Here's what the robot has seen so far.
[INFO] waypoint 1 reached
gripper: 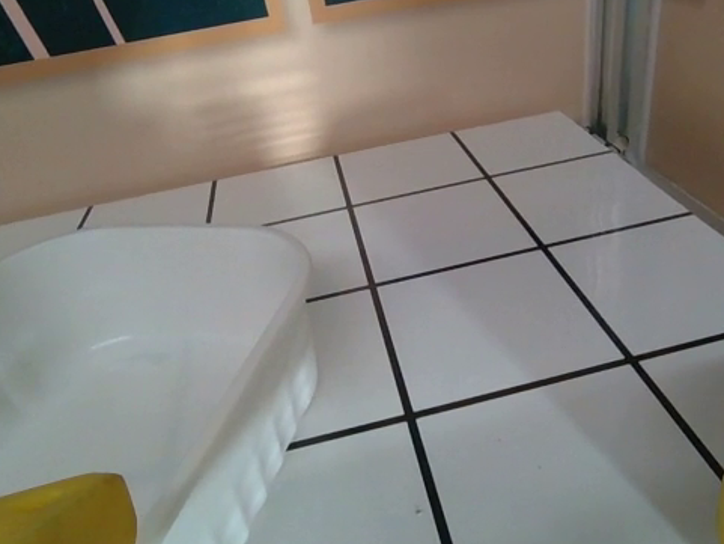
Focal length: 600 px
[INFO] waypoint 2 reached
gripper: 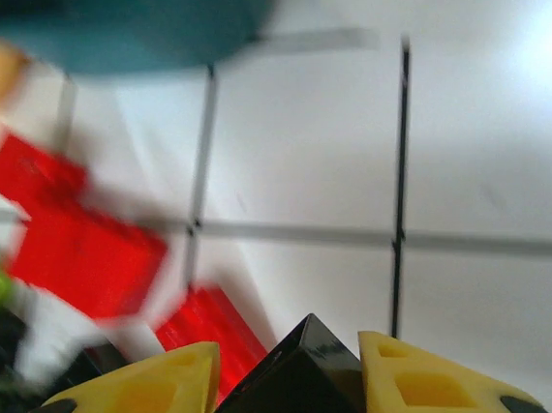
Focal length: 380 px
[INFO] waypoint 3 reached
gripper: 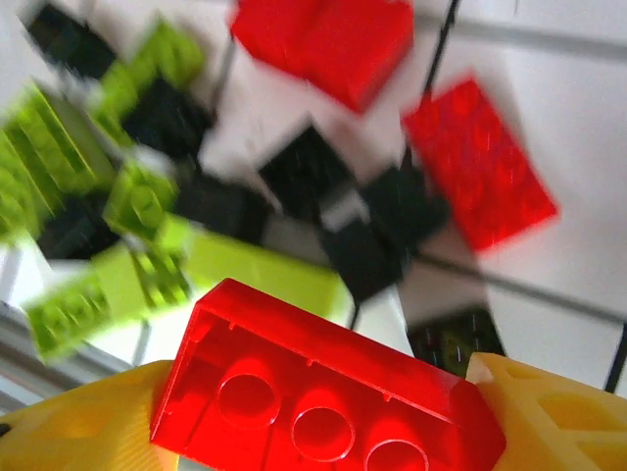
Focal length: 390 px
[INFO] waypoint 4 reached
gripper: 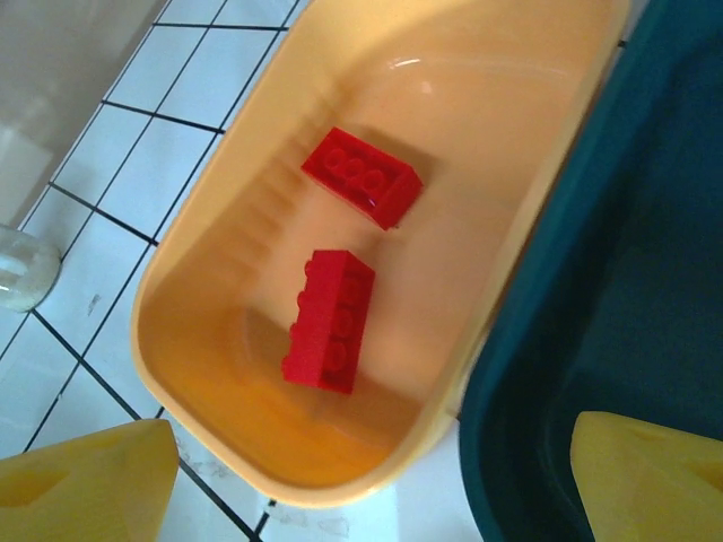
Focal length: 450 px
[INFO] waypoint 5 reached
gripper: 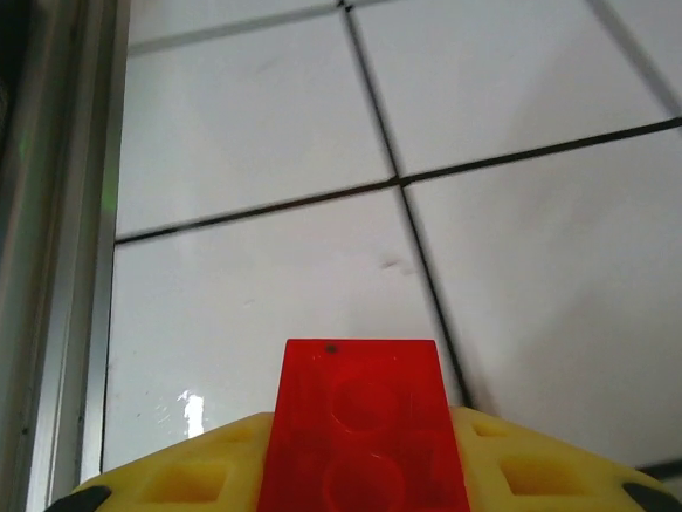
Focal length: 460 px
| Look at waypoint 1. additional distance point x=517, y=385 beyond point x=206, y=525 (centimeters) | 6.4 |
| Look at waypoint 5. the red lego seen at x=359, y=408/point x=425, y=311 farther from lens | point x=425, y=311 |
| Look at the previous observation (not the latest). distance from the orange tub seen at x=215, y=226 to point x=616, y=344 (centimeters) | 19.6 |
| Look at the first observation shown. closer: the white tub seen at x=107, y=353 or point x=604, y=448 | point x=604, y=448 |
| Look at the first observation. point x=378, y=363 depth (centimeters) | 27.8 |
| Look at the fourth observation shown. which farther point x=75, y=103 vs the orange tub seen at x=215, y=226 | point x=75, y=103 |
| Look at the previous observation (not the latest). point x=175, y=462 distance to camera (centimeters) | 9.4 |
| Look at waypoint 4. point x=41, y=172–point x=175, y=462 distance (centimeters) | 54.5 |
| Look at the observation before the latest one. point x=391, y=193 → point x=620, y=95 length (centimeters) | 10.5 |
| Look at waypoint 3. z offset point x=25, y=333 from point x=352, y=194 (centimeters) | 7.1 |
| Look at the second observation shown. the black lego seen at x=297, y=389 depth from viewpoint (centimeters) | 7.6 |
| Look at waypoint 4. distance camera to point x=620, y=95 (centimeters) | 14.6 |
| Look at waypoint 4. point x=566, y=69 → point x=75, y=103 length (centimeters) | 52.4 |
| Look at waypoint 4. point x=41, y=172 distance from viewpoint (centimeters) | 50.2 |
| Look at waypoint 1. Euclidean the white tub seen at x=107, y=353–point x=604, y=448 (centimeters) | 24.4 |
